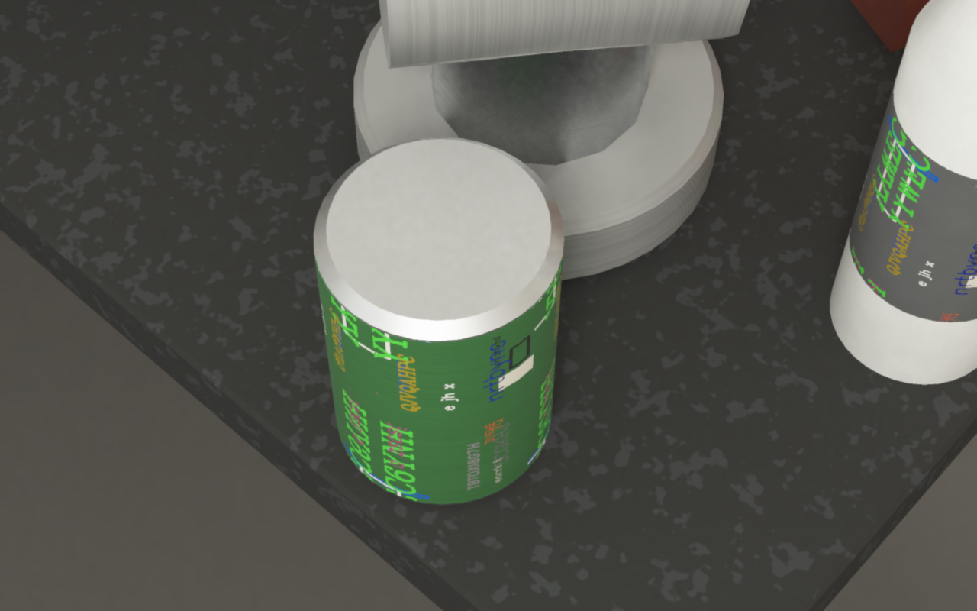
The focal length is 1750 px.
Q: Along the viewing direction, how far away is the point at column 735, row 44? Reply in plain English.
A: From the lens, the point at column 735, row 44 is about 69.9cm away.
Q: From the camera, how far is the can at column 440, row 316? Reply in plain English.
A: The camera sees the can at column 440, row 316 at a depth of 49.5cm.
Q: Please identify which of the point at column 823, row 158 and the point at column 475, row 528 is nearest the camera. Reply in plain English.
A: Out of the point at column 823, row 158 and the point at column 475, row 528, closest to the camera is the point at column 475, row 528.
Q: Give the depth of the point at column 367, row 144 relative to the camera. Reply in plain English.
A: Measured from the camera, the point at column 367, row 144 is 62.9cm away.
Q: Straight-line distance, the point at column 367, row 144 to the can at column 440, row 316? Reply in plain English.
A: Straight-line distance, the point at column 367, row 144 to the can at column 440, row 316: 15.1cm.
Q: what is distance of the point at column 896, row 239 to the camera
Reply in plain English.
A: The estimated depth of the point at column 896, row 239 from the camera is 55.8cm.
